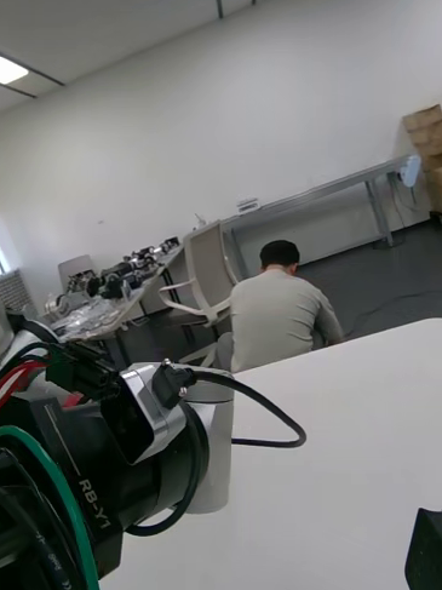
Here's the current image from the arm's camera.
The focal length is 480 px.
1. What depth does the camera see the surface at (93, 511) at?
260 mm.
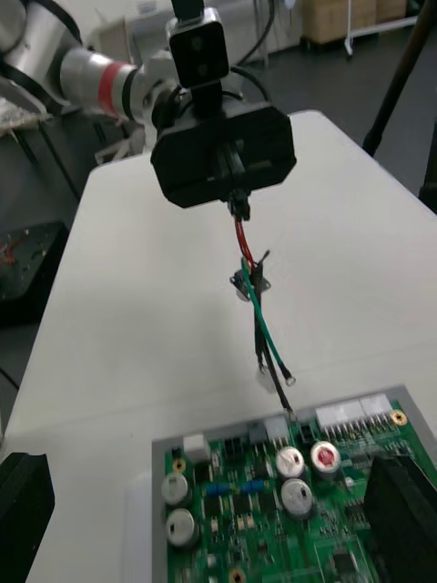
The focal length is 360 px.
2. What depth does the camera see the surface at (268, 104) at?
280 mm.
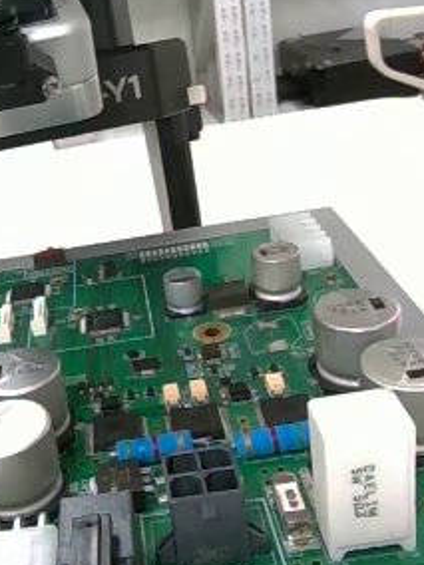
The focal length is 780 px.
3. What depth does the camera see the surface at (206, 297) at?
209 mm.
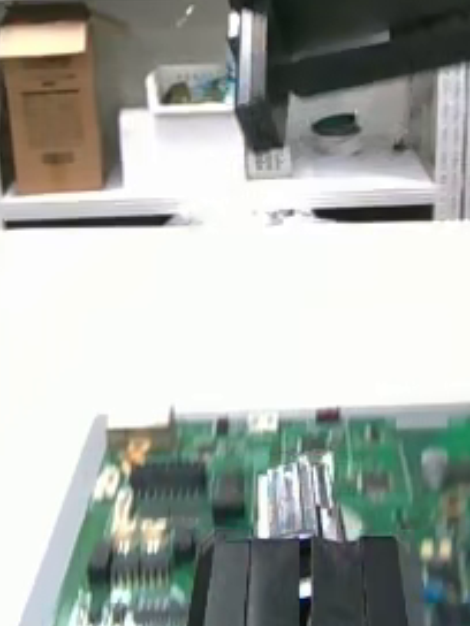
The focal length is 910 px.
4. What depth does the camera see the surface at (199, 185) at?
2504 mm.
